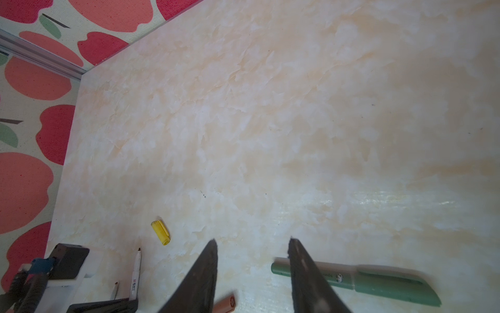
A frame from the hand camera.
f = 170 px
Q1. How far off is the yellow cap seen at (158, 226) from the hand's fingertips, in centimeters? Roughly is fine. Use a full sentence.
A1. The yellow cap seen at (158, 226) lies roughly 25 cm from the fingertips.

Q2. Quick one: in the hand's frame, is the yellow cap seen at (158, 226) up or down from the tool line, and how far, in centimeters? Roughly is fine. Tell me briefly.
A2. The gripper should go 14 cm down.

